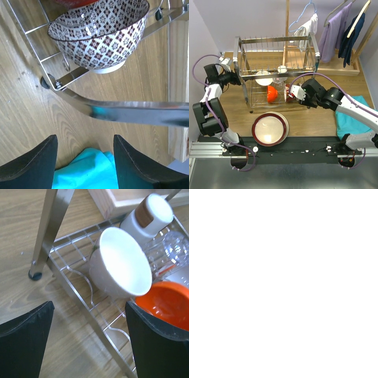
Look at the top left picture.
The side offset from the fingertips to the red-patterned bowl at column 98, row 30 works out to 0.016 m to the right.
The gripper's remaining advance to be level with the red-patterned bowl at column 98, row 30 is 0.177 m.
